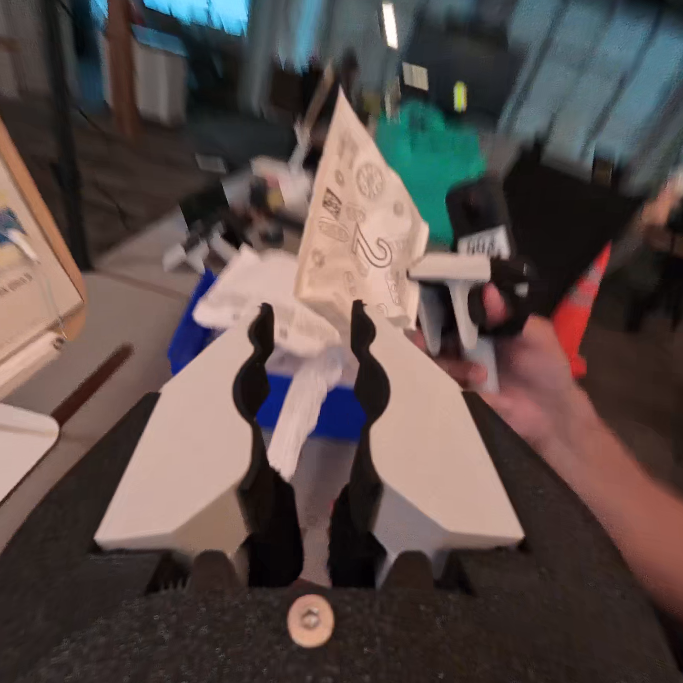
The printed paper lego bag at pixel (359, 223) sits 0.182 metres from the camera.
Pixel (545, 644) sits 0.050 metres from the camera.
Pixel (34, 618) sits 0.049 metres from the camera.
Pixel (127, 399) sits 0.450 metres from the camera.
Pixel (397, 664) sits 0.045 metres from the camera.
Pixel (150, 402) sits 0.088 metres from the camera.
